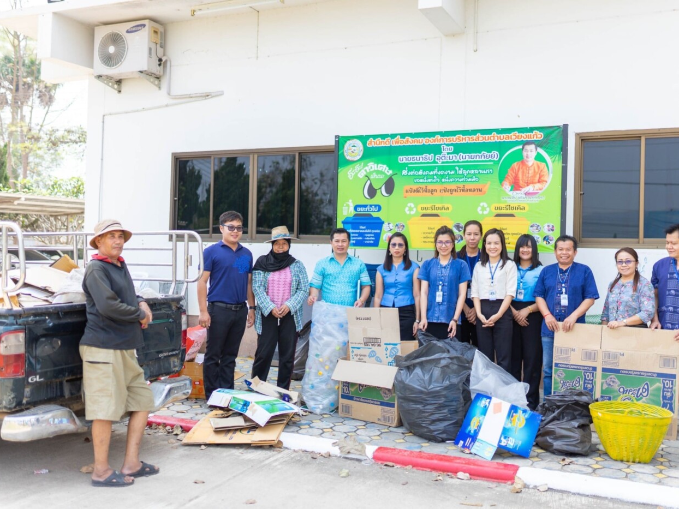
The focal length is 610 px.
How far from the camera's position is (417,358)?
523 centimetres

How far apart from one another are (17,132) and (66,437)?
30.6m

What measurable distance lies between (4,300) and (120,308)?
72cm

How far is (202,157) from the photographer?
29.0 ft

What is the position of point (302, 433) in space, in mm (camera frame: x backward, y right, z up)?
(-5224, -313, -1524)

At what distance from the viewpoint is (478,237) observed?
6291 millimetres

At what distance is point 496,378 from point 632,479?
1257 millimetres

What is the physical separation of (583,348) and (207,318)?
3.44 metres

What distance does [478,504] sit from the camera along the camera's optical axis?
3.88 m

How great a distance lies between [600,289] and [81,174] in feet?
109

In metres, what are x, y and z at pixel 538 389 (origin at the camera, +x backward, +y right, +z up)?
(-5.94, 1.94, -1.32)

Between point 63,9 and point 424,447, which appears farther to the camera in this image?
point 63,9

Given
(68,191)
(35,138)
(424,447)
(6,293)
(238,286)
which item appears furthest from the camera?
(35,138)

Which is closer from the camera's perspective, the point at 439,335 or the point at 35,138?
the point at 439,335

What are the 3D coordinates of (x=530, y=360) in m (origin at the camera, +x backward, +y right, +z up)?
(-5.88, 1.84, -1.03)

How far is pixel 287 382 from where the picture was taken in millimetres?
6247

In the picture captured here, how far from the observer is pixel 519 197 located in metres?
6.65

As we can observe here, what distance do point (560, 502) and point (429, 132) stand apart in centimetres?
445

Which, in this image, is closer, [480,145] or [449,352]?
[449,352]

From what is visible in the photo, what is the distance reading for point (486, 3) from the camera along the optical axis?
7.16 meters

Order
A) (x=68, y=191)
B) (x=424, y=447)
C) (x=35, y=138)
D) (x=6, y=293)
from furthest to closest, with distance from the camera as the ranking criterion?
(x=35, y=138) > (x=68, y=191) > (x=424, y=447) > (x=6, y=293)

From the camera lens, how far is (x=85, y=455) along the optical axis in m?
4.80

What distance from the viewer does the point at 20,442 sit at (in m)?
5.13
